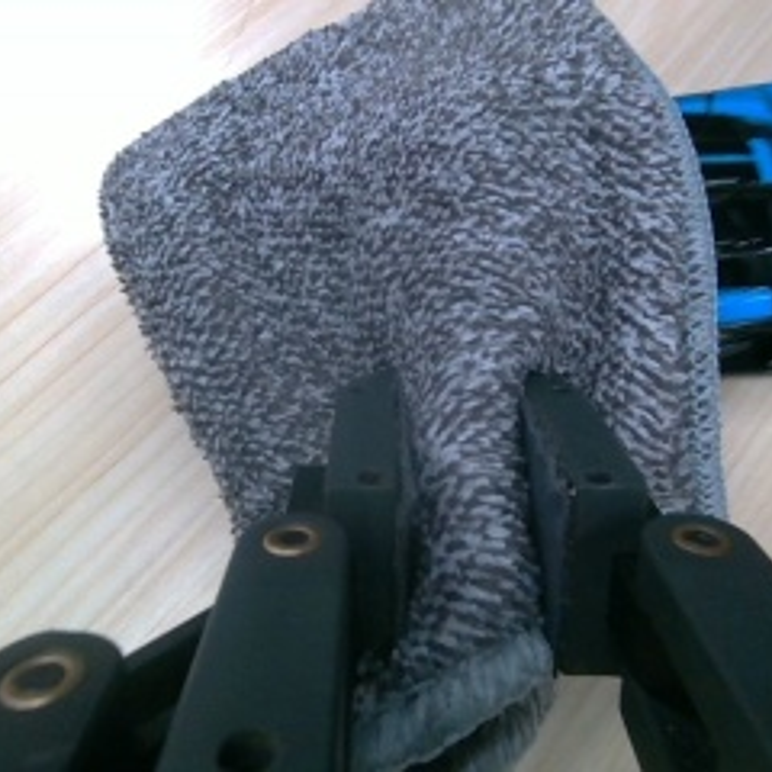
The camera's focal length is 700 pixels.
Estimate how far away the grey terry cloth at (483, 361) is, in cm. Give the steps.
Real size: about 7.9 cm
Opposite edges: (222, 491), (710, 250)
Apparent size = sqrt((710 - 222)^2 + (491 - 250)^2) = 544 px
Distance = focal length * real size / apparent size = 700 * 7.9 / 544 = 10.2 cm
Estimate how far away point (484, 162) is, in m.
0.10
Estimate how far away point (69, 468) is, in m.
0.16
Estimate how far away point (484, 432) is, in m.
0.09
